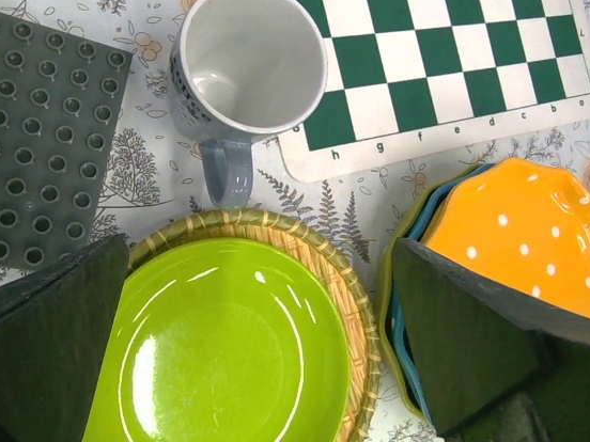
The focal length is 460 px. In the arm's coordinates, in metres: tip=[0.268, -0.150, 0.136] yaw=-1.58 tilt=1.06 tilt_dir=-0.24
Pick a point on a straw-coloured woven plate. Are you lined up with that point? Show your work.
Straw-coloured woven plate: at (267, 227)
Where the gripper would land, going straight down: (190, 250)
Error right in the picture ≈ 0.047 m
Error up in the picture ≈ 0.013 m
Picture right, in the arm's axes = (cos(yaw), sin(yaw)) = (cos(-1.58), sin(-1.58)) = (-0.009, -1.000)
Picture up, in the arm's axes = (-sin(yaw), cos(yaw)) = (1.000, -0.009)
Move = error right × picture right + error up × picture up = 0.047 × (-0.009, -1.000) + 0.013 × (1.000, -0.009) = (0.013, -0.047) m
Target = tip + move = (0.268, -0.150) + (0.013, -0.047) = (0.281, -0.197) m
Length of the move = √(0.013² + (-0.047)²) = 0.049 m
Lined up (within 0.02 m)? 0.049 ≥ 0.02, so no
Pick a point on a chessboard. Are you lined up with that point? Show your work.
Chessboard: at (444, 6)
Where the gripper would land, going straight down: (190, 250)
Error right in the picture ≈ 0.202 m
Error up in the picture ≈ 0.190 m
Picture right, in the arm's axes = (cos(yaw), sin(yaw)) = (cos(-1.58), sin(-1.58)) = (-0.009, -1.000)
Picture up, in the arm's axes = (-sin(yaw), cos(yaw)) = (1.000, -0.009)
Move = error right × picture right + error up × picture up = 0.202 × (-0.009, -1.000) + 0.190 × (1.000, -0.009) = (0.188, -0.204) m
Target = tip + move = (0.268, -0.150) + (0.188, -0.204) = (0.456, -0.354) m
Length of the move = √(0.188² + (-0.204)²) = 0.277 m
Lined up (within 0.02 m)? 0.277 ≥ 0.02, so no
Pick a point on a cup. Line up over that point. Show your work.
Cup: at (248, 52)
Where the gripper would land, going straight down: (190, 250)
Error right in the picture ≈ 0.029 m
Error up in the picture ≈ 0.109 m
Picture right, in the arm's axes = (cos(yaw), sin(yaw)) = (cos(-1.58), sin(-1.58)) = (-0.009, -1.000)
Picture up, in the arm's axes = (-sin(yaw), cos(yaw)) = (1.000, -0.009)
Move = error right × picture right + error up × picture up = 0.029 × (-0.009, -1.000) + 0.109 × (1.000, -0.009) = (0.109, -0.030) m
Target = tip + move = (0.268, -0.150) + (0.109, -0.030) = (0.377, -0.180) m
Length of the move = √(0.109² + (-0.030)²) = 0.113 m
Lined up already (within 0.02 m)? 0.113 ≥ 0.02, so no
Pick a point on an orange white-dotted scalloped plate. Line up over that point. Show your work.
Orange white-dotted scalloped plate: at (522, 227)
Where the gripper would land, going straight down: (190, 250)
Error right in the picture ≈ 0.222 m
Error up in the picture ≈ 0.015 m
Picture right, in the arm's axes = (cos(yaw), sin(yaw)) = (cos(-1.58), sin(-1.58)) = (-0.009, -1.000)
Picture up, in the arm's axes = (-sin(yaw), cos(yaw)) = (1.000, -0.009)
Move = error right × picture right + error up × picture up = 0.222 × (-0.009, -1.000) + 0.015 × (1.000, -0.009) = (0.013, -0.222) m
Target = tip + move = (0.268, -0.150) + (0.013, -0.222) = (0.281, -0.372) m
Length of the move = √(0.013² + (-0.222)²) = 0.222 m
Lined up already (within 0.02 m)? 0.222 ≥ 0.02, so no
